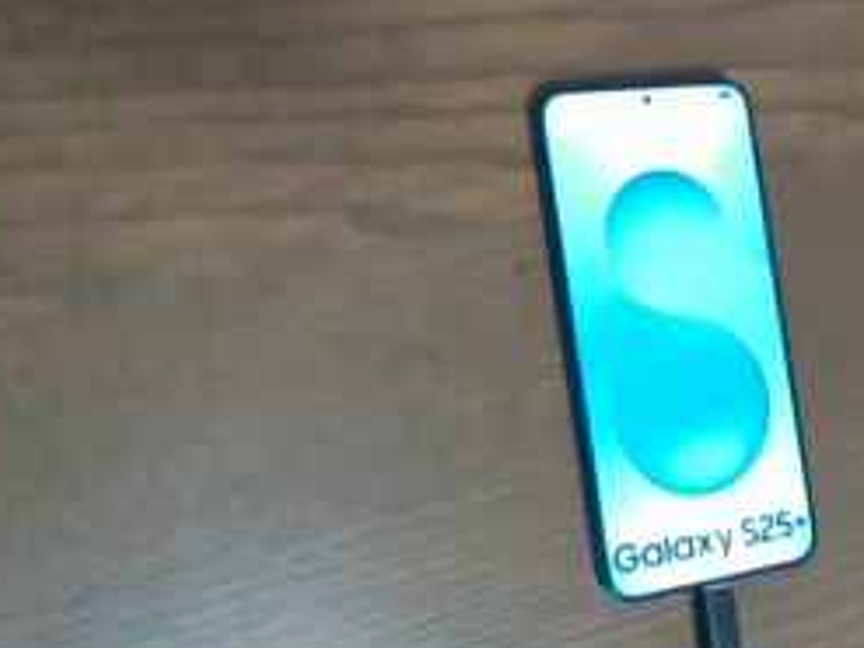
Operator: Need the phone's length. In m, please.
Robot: 0.157
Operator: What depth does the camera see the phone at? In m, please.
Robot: 0.359
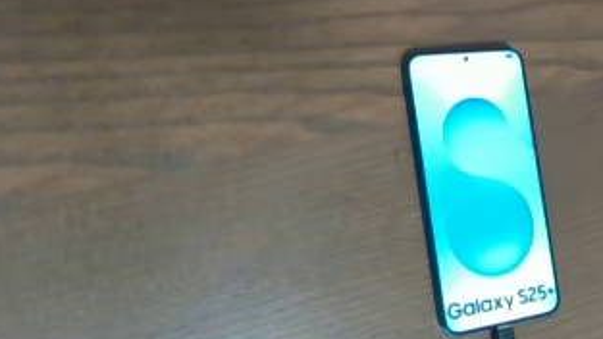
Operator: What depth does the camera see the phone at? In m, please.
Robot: 0.359
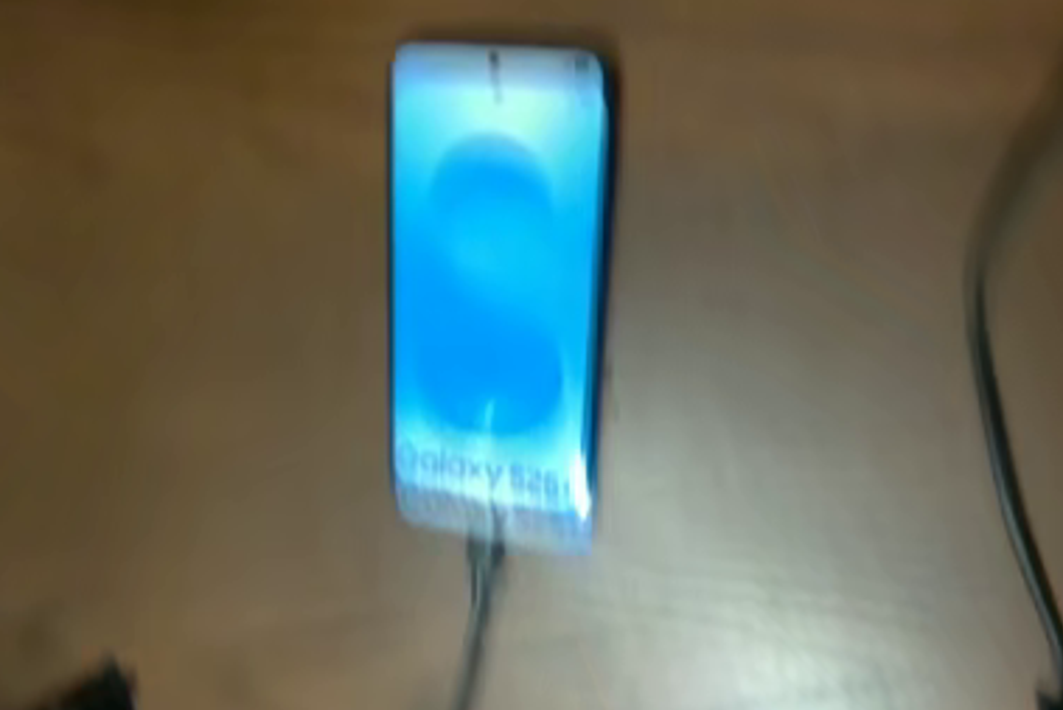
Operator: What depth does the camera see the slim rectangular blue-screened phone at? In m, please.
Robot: 0.275
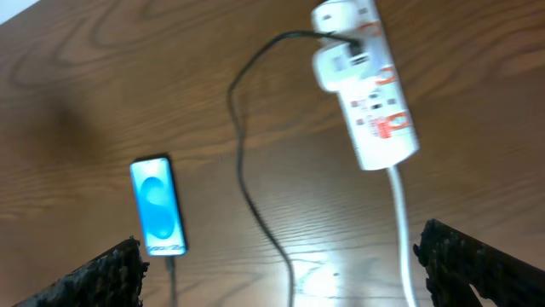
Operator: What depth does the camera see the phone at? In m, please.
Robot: 0.432
